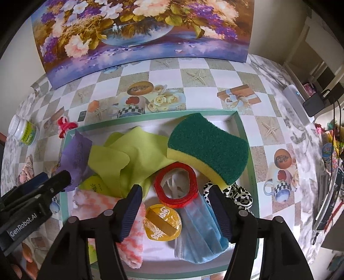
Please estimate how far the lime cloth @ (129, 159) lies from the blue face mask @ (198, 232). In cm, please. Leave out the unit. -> 11.9
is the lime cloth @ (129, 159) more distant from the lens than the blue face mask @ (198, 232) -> Yes
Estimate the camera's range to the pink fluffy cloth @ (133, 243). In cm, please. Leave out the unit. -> 14.2
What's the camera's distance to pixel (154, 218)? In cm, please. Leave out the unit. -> 14.7
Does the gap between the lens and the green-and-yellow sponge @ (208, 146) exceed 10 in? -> No
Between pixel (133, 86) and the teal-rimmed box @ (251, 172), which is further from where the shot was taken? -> pixel (133, 86)
